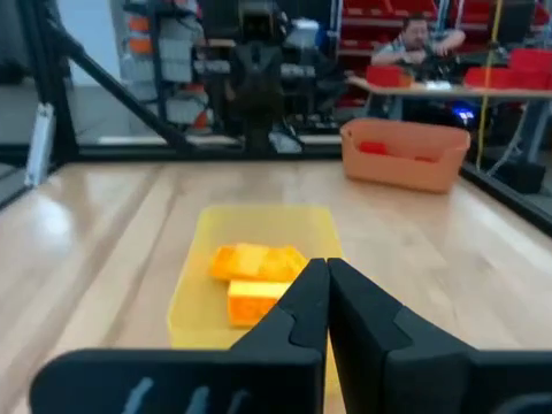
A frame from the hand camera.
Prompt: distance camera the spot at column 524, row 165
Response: 2.673 m

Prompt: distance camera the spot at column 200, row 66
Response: 0.520 m

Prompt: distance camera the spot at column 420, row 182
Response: 0.574 m

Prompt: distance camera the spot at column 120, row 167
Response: 0.681 m

